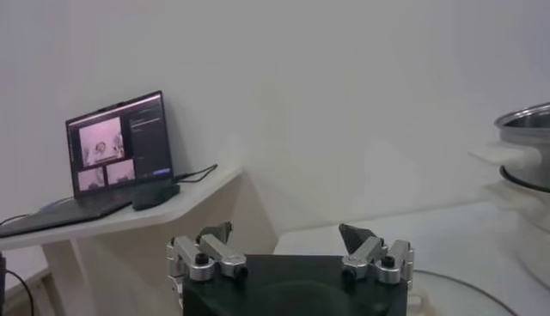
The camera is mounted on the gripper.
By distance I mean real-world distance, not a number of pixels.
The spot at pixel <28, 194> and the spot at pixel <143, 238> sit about 44.7 centimeters from each other.
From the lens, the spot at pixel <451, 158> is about 66.1 centimeters away.
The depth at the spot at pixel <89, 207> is 60.6 centimeters.
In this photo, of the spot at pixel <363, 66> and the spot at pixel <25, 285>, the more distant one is the spot at pixel <25, 285>.
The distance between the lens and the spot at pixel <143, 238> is 87.8 centimeters.
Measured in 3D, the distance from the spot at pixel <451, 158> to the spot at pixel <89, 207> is 82.5 centimeters.
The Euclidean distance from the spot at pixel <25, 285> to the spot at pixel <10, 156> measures 43.0 centimeters.
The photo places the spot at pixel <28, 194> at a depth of 94.8 centimeters.
